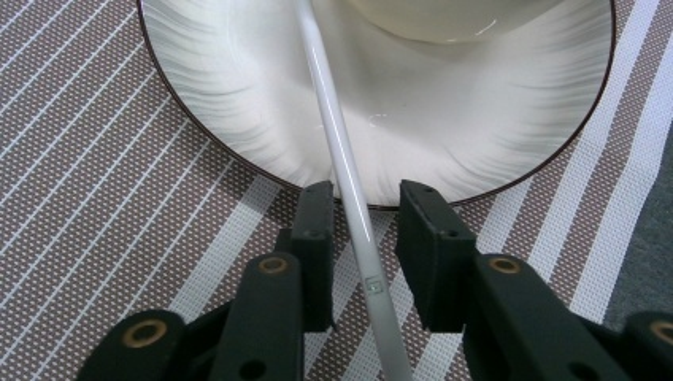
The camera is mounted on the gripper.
Is the camera more than 30 cm away from point column 381, row 134? (yes/no) Answer: No.
Locate the tape and estimate the distance from the camera (centimeters). Answer: I can't see the tape here.
Can you tell how far the saucer at column 238, row 102 is from the camera? Measure in centimeters. Answer: 13.4 cm or so.
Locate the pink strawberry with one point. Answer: No pink strawberry in view, so I can't say.
